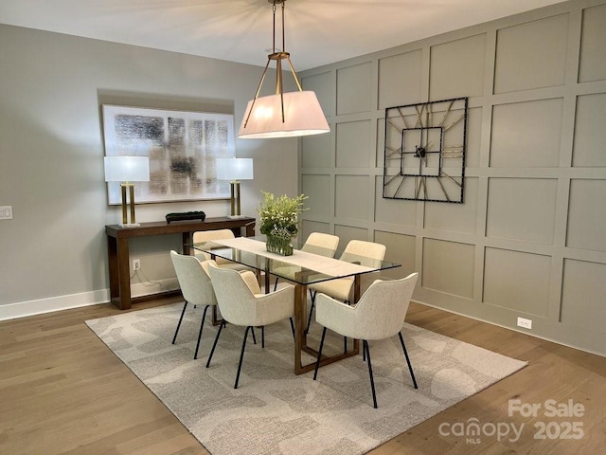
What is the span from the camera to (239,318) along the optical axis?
2.87 m

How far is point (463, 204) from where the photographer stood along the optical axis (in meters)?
4.22

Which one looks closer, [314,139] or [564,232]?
[564,232]

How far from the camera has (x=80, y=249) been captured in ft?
14.9

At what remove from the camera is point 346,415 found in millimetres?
2566

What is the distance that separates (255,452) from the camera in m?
2.23

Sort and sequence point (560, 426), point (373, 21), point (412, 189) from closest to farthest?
point (560, 426)
point (373, 21)
point (412, 189)

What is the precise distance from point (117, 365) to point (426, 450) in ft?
7.25

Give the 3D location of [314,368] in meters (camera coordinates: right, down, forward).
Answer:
(0.08, 0.99, 3.13)

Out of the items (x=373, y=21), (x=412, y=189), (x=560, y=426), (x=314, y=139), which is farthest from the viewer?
(x=314, y=139)

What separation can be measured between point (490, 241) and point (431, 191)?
785 millimetres

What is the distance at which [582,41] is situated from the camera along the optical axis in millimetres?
3365

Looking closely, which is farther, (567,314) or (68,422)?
(567,314)

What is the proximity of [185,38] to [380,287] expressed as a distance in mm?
3356

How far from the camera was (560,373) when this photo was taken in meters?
3.12

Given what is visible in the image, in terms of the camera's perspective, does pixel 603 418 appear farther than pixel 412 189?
No

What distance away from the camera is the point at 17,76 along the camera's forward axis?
161 inches

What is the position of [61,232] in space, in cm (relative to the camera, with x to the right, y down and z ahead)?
(-241, 5, 442)

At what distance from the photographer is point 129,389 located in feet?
9.52

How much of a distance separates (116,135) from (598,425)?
466 cm

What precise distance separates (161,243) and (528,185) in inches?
149

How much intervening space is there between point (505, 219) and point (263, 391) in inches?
101

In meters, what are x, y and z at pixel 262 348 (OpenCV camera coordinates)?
(-0.32, 0.95, 3.50)
